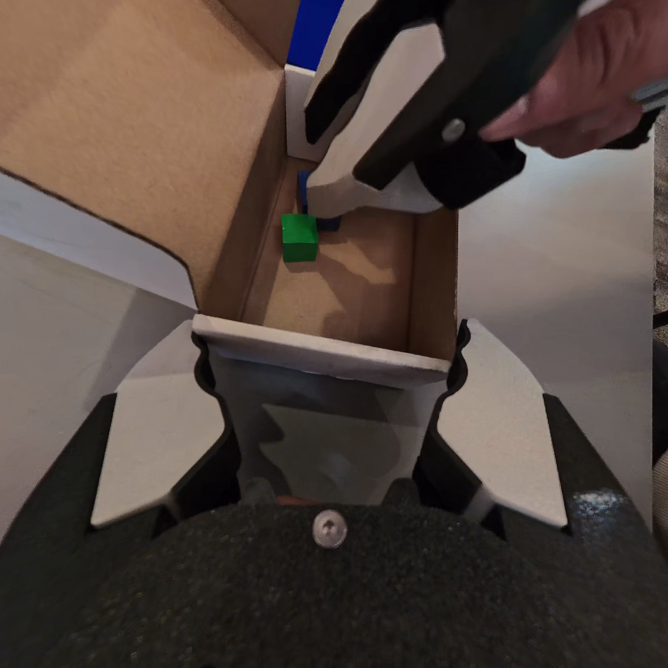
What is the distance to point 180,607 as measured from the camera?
0.04 metres

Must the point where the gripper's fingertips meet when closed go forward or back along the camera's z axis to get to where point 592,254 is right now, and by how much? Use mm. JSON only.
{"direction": "forward", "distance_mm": 73}

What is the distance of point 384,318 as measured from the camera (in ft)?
0.56

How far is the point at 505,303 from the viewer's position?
0.623 ft

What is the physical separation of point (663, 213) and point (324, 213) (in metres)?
1.98

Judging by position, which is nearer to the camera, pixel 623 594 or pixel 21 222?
pixel 623 594

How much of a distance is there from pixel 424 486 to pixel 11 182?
0.622ft

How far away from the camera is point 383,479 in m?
0.14

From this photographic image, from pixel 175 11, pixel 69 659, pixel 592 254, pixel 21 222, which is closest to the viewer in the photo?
pixel 69 659

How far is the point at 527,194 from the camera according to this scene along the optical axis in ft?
0.75

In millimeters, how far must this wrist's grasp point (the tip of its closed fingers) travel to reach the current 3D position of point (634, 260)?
254

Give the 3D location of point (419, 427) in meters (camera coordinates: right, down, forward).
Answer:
(0.047, 0.052, 0.154)

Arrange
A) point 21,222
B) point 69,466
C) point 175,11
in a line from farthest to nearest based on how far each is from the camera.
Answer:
point 175,11
point 21,222
point 69,466

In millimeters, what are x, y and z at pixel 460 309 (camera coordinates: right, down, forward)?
(83, -16, 184)

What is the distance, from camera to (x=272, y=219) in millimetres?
183

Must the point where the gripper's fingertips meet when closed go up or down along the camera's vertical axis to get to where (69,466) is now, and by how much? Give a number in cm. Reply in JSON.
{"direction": "down", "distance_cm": 3.9}

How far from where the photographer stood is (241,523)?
0.05 meters

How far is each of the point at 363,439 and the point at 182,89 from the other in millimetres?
175

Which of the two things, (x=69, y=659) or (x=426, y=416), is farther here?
(x=426, y=416)

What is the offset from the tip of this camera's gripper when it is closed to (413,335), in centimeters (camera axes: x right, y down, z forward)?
(4.6, 1.1, 1.6)

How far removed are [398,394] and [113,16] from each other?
7.68 inches

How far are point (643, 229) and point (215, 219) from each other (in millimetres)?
331

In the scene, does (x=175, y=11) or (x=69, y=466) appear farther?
(x=175, y=11)

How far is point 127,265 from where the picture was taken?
0.10 m

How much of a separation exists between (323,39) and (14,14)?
204 millimetres

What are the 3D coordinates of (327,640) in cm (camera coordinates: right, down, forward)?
(-0.1, 4.1, 3.8)

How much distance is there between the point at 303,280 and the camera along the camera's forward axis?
17.4 cm
